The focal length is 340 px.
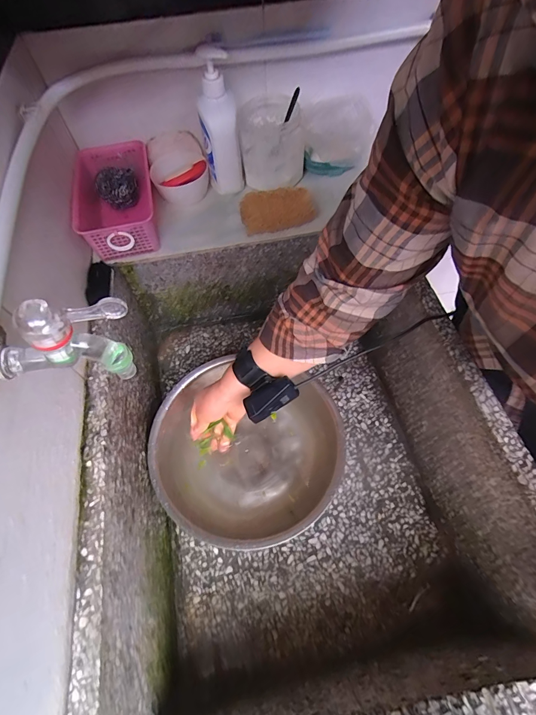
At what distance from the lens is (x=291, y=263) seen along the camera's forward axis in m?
0.641

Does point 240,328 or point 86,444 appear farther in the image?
point 240,328

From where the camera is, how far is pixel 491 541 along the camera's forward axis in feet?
1.390

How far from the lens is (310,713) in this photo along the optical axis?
343 millimetres

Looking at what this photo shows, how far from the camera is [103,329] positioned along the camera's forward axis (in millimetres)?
475

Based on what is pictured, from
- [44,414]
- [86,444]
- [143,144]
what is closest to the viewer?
[44,414]

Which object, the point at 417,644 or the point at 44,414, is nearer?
the point at 44,414

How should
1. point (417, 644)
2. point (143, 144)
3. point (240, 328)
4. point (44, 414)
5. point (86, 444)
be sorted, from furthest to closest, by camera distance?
point (240, 328), point (143, 144), point (417, 644), point (86, 444), point (44, 414)

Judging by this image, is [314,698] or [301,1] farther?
[301,1]

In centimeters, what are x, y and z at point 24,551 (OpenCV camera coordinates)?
(-20.1, 16.0, 28.2)

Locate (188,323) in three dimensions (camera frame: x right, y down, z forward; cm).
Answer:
(-16.8, -7.1, 72.1)

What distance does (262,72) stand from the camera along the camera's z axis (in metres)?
0.513

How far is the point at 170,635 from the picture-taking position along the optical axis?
45.0 centimetres

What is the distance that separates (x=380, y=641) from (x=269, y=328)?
17.67 inches

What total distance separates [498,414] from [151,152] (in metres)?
0.634

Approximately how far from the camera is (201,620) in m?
0.483

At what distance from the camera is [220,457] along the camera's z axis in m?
0.570

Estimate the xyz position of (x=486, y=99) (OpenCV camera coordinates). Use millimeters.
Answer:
(120, -142, 188)

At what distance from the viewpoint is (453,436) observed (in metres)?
0.462

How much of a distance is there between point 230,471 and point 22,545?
31.6cm

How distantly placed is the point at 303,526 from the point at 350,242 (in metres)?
0.358

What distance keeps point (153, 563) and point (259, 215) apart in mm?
505

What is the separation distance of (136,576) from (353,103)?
0.725 m
